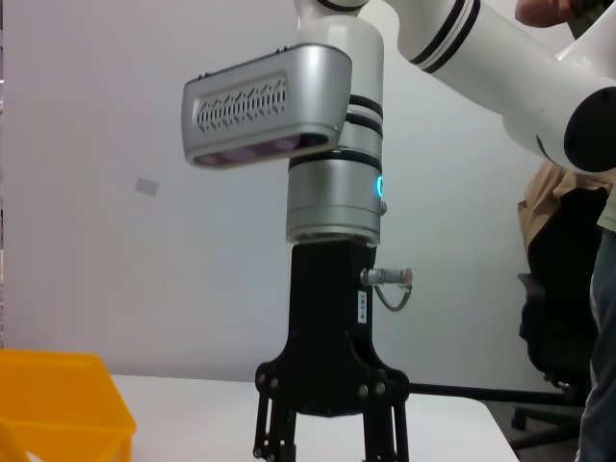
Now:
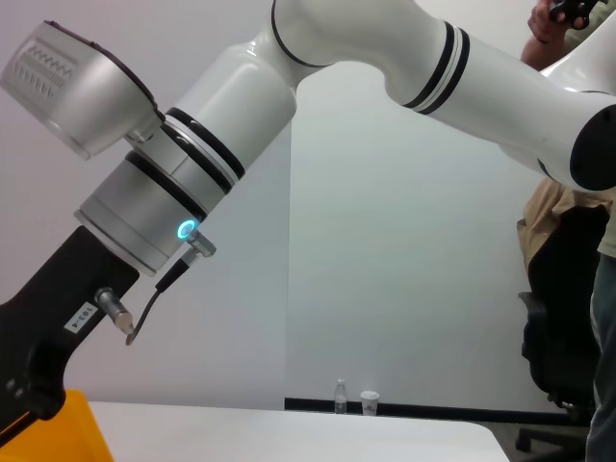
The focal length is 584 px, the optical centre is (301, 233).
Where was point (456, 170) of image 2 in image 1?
[458, 151]
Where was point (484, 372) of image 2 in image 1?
[481, 352]
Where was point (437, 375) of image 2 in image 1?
[435, 354]
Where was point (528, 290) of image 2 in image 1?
[528, 271]
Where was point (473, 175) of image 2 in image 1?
[475, 156]
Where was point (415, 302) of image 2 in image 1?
[414, 282]
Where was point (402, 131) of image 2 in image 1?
[405, 111]
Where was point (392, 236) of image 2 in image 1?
[393, 216]
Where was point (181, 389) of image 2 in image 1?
[184, 362]
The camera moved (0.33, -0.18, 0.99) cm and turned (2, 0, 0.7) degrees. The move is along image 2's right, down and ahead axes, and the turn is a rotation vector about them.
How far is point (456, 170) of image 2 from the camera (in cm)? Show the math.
Same point in image 1: (458, 151)
Lens distortion: small
Corrected for the turn = (458, 151) rotated by (-2, 0, -0.7) degrees = (456, 170)
Disparity in x = 456 - 456 = 0 px, too small to triangulate
Depth by eye: about 259.7 cm
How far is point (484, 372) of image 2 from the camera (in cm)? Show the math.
Same point in image 1: (481, 352)
Lens distortion: small
Corrected for the turn = (481, 352) rotated by (-2, 0, -0.7) degrees = (484, 371)
Disparity in y = 371 - 372 = -1 px, too small to triangulate
Depth by eye: about 272.5 cm
